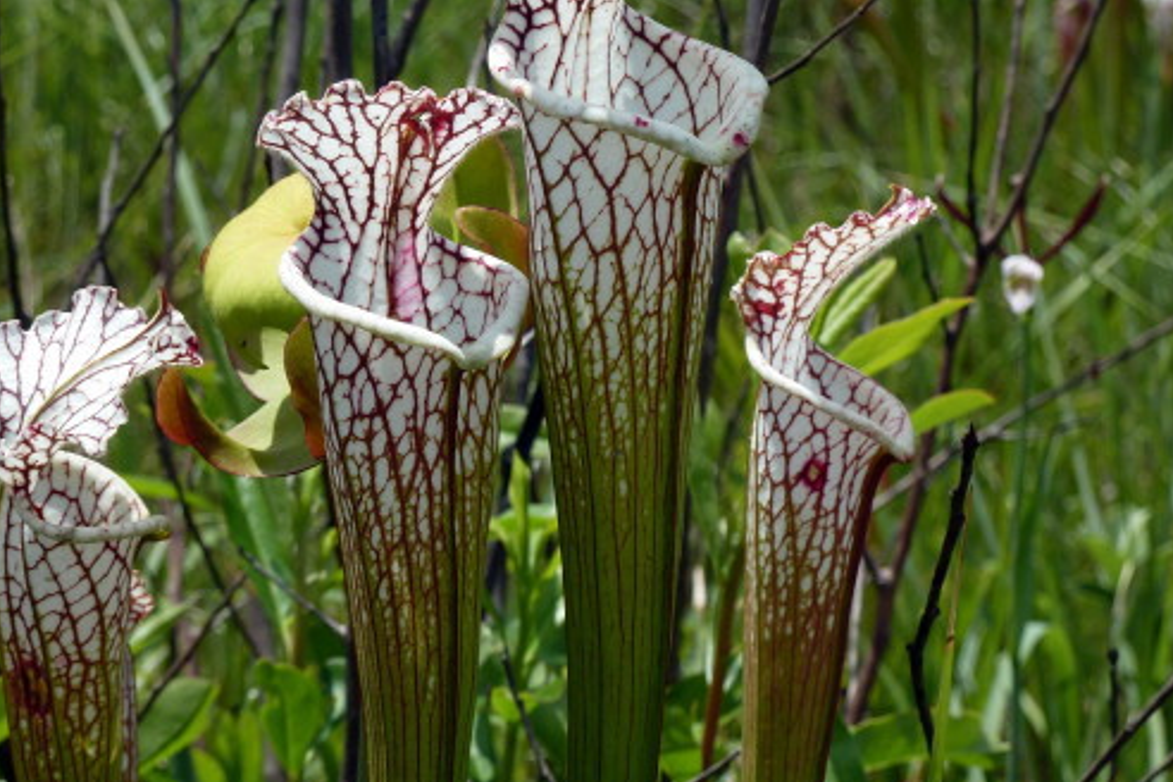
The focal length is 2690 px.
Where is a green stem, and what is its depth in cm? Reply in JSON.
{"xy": [1019, 601], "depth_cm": 72.6}
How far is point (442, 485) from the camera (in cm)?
50.2
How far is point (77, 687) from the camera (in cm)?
53.1
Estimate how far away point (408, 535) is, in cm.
50.1
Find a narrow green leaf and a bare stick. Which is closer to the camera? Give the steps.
Narrow green leaf: pixel (900, 337), depth ≈ 64.8 cm
Bare stick: pixel (1105, 363), depth ≈ 81.4 cm
Comparison: 64.8 < 81.4
Closer: narrow green leaf
